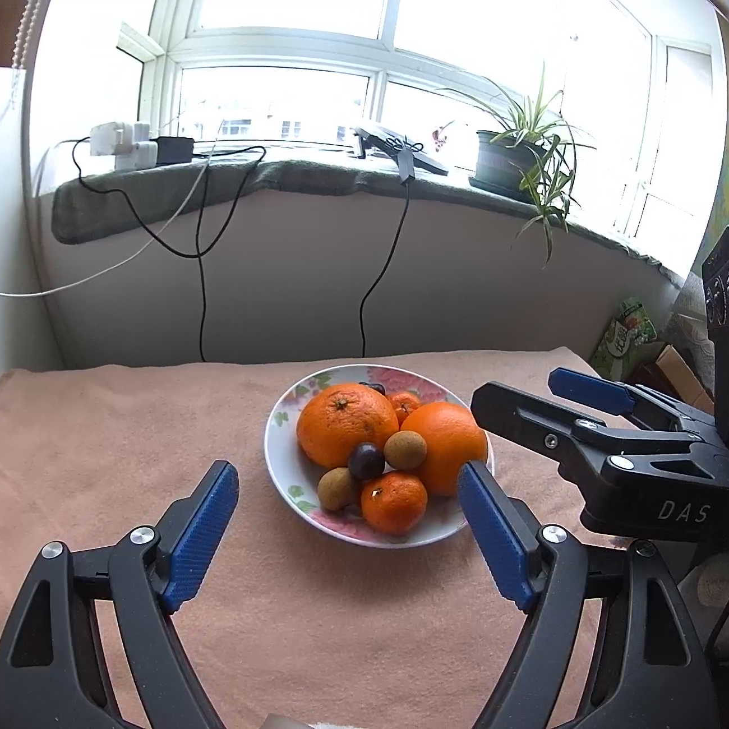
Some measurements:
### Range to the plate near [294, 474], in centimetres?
23.1

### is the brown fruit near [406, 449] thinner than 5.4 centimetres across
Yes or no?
Yes.

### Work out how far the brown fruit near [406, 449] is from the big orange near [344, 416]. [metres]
0.050

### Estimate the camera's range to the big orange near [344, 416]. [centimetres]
23.0

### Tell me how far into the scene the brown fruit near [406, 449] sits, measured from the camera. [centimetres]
20.2

